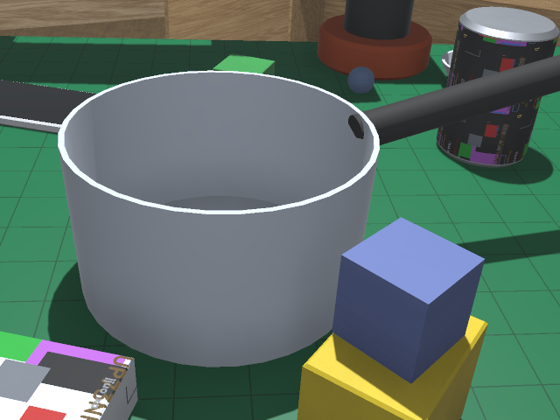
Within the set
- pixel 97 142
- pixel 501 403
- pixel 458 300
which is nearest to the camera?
pixel 458 300

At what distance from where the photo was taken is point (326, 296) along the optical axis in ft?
1.169

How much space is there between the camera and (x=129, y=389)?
31.5 centimetres

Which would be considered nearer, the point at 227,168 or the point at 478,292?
the point at 478,292

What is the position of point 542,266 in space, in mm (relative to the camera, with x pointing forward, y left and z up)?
(440, -168, -36)

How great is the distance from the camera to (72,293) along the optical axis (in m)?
0.393

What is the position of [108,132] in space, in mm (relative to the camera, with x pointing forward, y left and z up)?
(413, 104, 47)

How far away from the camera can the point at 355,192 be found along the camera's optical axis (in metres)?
0.333

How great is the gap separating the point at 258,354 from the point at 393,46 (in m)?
0.424

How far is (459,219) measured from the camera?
482 millimetres

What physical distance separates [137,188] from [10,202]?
94 millimetres

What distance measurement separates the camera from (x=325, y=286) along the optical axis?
1.150 ft

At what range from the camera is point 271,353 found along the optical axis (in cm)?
35.4

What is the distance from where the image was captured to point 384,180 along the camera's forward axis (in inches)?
20.59

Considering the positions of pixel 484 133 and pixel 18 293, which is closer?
pixel 18 293

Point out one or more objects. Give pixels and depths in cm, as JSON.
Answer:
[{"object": "cube", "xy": [405, 297], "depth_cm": 24.9}, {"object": "can", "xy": [487, 54], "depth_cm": 50.2}, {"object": "pot", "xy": [236, 163], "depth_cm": 47.1}, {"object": "ball", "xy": [360, 80], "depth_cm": 64.8}]

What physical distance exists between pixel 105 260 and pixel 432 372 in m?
0.164

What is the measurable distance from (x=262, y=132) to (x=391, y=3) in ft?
0.970
